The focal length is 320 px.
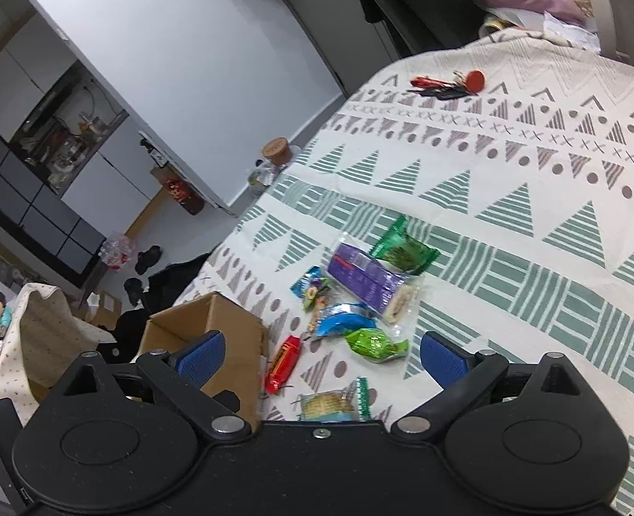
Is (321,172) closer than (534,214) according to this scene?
No

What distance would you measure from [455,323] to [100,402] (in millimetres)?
273

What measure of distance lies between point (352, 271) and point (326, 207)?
0.508 ft

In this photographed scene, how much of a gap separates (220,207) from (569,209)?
1678 millimetres

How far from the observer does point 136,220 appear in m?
2.29

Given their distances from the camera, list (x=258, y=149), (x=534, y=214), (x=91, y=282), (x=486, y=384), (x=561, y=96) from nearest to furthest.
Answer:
(x=486, y=384), (x=534, y=214), (x=561, y=96), (x=258, y=149), (x=91, y=282)

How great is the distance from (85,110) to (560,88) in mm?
3140

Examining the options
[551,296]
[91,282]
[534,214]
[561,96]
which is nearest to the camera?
[551,296]

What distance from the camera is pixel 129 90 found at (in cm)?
101.3

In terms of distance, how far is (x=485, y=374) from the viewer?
0.239 ft

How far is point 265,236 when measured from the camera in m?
0.51

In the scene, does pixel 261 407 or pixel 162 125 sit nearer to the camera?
pixel 261 407

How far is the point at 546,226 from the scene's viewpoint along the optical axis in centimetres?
25.2

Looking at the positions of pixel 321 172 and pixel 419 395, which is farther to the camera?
pixel 321 172

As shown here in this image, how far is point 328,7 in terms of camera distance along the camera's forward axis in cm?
111.3

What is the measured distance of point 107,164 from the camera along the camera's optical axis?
1984 millimetres

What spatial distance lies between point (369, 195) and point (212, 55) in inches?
48.18

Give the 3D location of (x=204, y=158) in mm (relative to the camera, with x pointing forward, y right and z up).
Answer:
(1348, -518, 455)

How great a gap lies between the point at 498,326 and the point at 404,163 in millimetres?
274

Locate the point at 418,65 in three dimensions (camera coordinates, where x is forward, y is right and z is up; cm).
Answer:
(54.5, 21.0, 40.0)

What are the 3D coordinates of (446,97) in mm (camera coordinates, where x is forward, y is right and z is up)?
(453, 218, 271)

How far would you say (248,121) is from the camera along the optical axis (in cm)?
139.6

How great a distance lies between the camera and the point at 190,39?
41.66 inches
